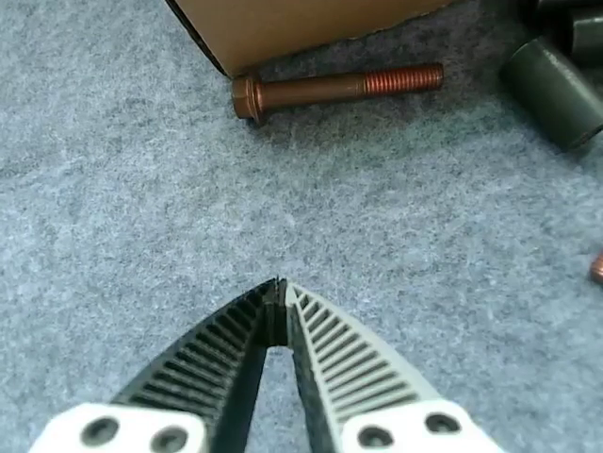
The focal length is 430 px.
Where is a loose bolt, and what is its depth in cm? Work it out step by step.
Location: (331, 88)
Edges: (233, 100), (440, 86)
Size in pixels = sqrt((440 - 233)^2 + (100 - 86)^2) = 207 px
True size: about 6.8 cm
Distance from the camera = focal length * true size / size in pixels = 430 * 6.8 / 207 = 14.1 cm
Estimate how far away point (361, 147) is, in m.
0.143
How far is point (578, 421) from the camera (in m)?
0.118
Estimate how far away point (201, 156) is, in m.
0.153
